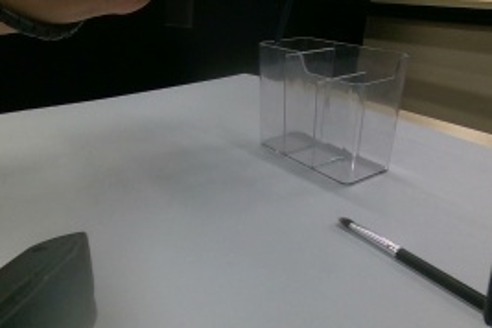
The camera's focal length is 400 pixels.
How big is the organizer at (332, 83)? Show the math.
Physical size ≈ 12.9 cm
Opposite edges: (261, 99), (395, 121)
Size in pixels = √((395 - 261)² + (121 - 99)²) = 136 px
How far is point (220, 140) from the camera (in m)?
0.44
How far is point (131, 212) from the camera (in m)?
0.31
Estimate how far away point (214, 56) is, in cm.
104.0
